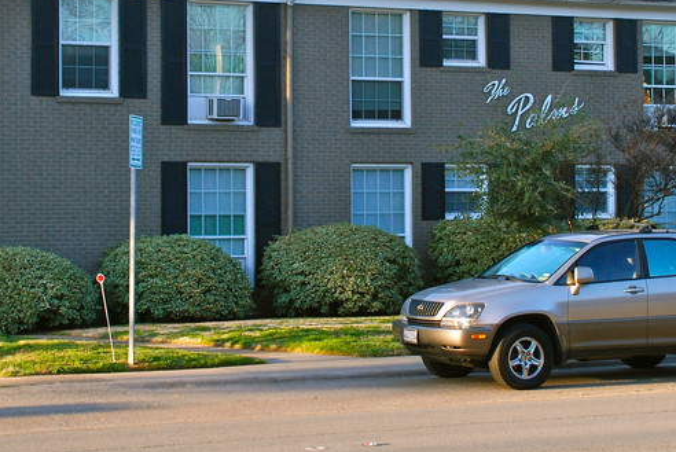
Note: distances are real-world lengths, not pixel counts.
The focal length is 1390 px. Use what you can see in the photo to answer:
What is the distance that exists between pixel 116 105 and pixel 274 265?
3.88m

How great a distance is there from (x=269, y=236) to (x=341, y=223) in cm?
131

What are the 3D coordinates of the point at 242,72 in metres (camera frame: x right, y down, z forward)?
(-1.72, -2.78, 24.98)

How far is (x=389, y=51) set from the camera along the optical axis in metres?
25.9

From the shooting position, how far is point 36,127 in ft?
76.3

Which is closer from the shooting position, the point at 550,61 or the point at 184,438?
the point at 184,438

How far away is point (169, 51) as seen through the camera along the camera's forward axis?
2417 cm

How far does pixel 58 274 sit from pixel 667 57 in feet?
43.8

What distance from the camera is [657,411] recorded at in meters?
13.0

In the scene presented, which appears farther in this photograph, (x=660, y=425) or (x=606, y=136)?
(x=606, y=136)

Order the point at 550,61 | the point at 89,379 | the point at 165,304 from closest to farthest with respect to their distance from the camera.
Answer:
the point at 89,379, the point at 165,304, the point at 550,61

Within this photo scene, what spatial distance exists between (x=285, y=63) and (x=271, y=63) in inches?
11.3

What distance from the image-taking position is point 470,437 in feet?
37.5

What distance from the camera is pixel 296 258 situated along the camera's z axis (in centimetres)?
2380

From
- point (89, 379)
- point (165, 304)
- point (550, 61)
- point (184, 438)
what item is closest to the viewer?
point (184, 438)

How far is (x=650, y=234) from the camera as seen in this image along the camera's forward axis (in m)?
15.6

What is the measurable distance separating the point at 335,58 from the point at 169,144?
3.55 metres

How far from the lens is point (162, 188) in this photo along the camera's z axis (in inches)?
954

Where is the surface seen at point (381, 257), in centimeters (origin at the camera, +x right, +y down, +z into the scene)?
(74, 54, 2383)

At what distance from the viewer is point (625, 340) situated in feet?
49.4

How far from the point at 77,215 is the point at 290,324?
4.41 metres

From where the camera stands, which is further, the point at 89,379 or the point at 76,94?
the point at 76,94

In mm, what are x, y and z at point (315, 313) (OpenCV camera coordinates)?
(-390, 1505, 24029)
